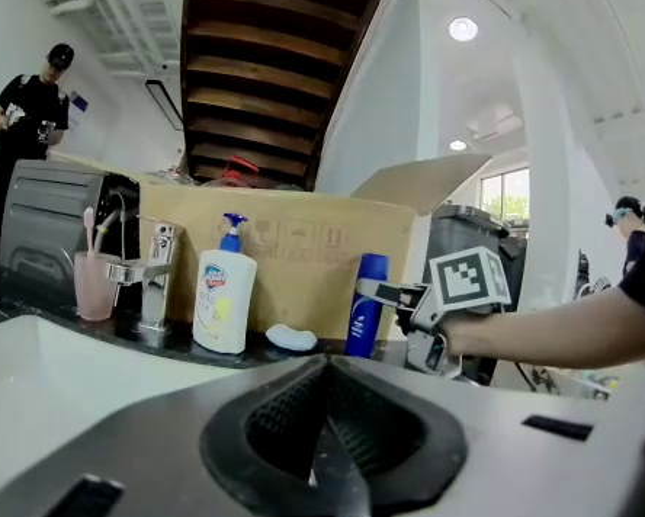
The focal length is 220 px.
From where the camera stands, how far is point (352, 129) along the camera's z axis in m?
1.47

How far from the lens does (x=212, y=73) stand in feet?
4.31

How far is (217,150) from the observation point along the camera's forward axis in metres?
2.04

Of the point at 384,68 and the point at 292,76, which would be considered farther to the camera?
the point at 292,76

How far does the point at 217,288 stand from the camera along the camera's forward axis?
0.956 feet

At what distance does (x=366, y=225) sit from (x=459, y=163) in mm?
339

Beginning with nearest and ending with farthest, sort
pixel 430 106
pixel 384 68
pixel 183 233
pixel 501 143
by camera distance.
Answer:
pixel 183 233, pixel 430 106, pixel 384 68, pixel 501 143

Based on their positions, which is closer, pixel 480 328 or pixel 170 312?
pixel 480 328

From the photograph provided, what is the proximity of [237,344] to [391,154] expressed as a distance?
91.5 centimetres

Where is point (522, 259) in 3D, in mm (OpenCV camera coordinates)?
(1296, 18, 1133)

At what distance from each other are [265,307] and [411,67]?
3.750 feet

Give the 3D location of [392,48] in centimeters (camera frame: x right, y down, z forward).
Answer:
(41.5, -124.0, 94.8)

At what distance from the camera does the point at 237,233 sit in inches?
12.69

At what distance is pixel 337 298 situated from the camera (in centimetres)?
41.1

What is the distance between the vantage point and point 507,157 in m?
2.31

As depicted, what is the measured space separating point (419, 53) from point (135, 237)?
1.35 meters

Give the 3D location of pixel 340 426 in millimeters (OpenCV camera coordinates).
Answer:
(8, 82, 92)

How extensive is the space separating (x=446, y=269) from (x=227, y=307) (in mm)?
290

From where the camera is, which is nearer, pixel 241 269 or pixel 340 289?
pixel 241 269

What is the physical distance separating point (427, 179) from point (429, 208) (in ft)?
0.54

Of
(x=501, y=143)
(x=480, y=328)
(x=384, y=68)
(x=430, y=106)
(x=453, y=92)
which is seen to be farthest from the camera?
(x=501, y=143)

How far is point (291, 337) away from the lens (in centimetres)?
36.1

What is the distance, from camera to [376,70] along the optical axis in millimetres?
1145
